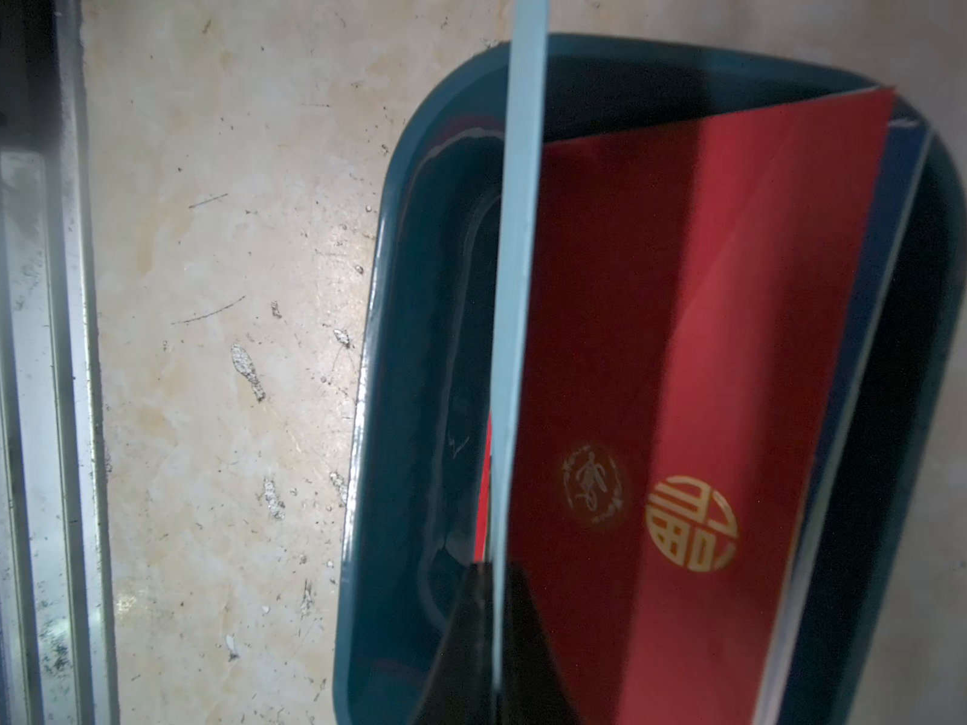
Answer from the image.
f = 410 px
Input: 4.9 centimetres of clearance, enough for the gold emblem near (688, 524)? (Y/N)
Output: Y.
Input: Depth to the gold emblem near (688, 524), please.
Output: About 11.4 centimetres.
